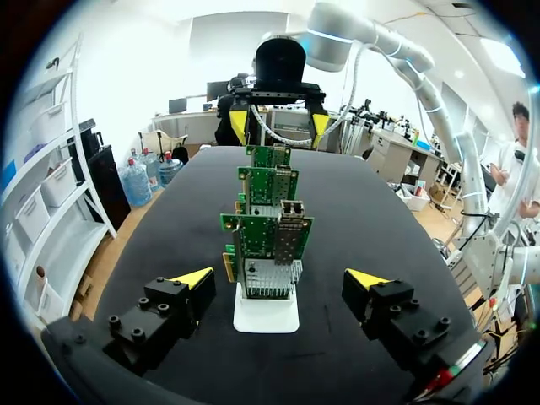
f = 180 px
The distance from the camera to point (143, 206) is 144 cm.
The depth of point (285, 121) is 268 cm.
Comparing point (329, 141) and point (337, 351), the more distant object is point (329, 141).
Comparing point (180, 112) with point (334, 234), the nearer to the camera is point (334, 234).
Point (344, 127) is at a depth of 237 cm.
